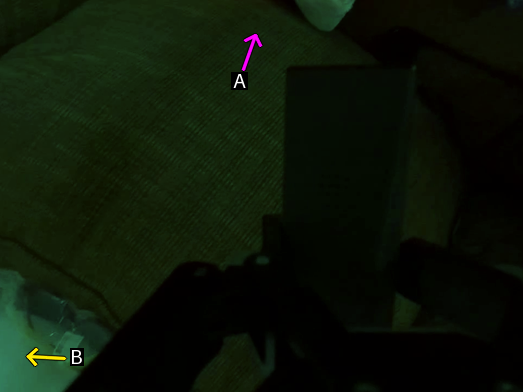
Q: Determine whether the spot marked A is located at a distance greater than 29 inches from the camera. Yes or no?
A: no
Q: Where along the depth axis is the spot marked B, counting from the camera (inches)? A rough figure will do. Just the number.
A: 19
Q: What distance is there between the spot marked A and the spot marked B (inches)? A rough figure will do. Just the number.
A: 18
